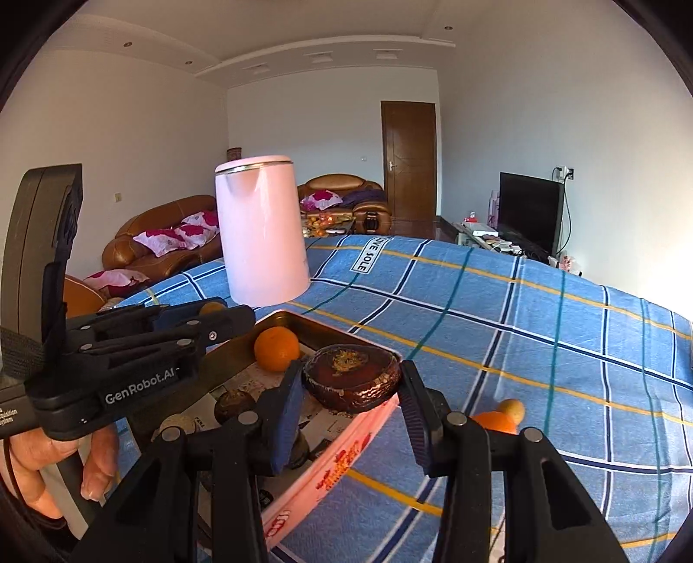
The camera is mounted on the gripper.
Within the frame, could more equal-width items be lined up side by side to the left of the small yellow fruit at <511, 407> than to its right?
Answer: yes
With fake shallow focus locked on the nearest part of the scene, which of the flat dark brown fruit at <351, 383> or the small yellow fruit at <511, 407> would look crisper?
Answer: the flat dark brown fruit
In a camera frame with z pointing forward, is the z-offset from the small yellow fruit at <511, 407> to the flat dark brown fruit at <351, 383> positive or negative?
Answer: negative
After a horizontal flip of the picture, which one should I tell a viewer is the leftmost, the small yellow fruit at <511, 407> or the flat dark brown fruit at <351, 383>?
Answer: the small yellow fruit
